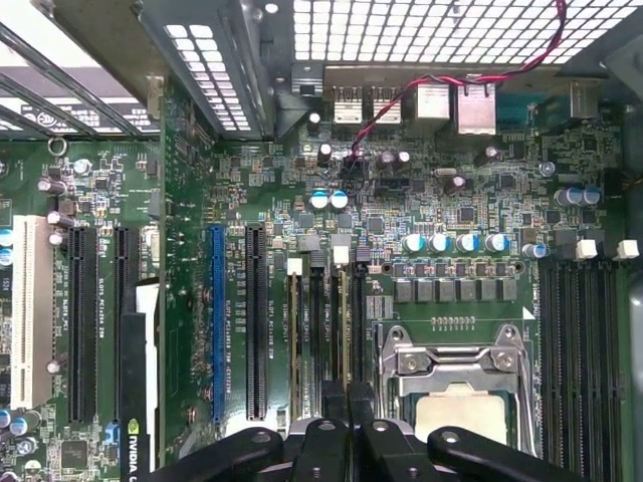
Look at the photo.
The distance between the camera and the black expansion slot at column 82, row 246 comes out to 183 millimetres.
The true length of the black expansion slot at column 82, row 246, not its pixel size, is 88 millimetres.
